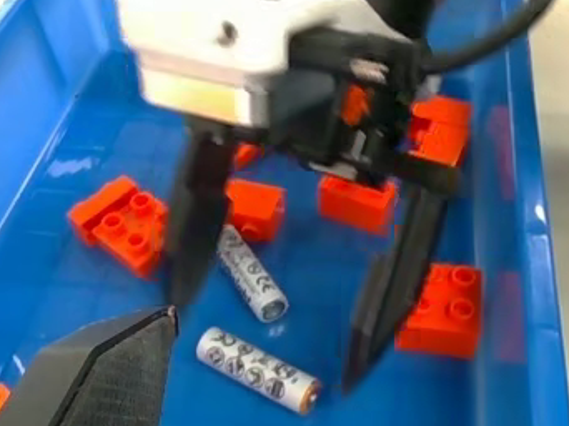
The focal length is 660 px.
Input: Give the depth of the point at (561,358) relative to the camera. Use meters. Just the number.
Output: 0.171
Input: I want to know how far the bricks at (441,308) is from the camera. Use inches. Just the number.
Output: 9.1
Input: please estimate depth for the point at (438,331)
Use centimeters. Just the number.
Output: 22.7
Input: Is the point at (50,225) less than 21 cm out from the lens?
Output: no
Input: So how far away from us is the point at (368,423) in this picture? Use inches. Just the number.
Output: 8.6
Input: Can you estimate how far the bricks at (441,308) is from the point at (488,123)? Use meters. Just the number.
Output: 0.097
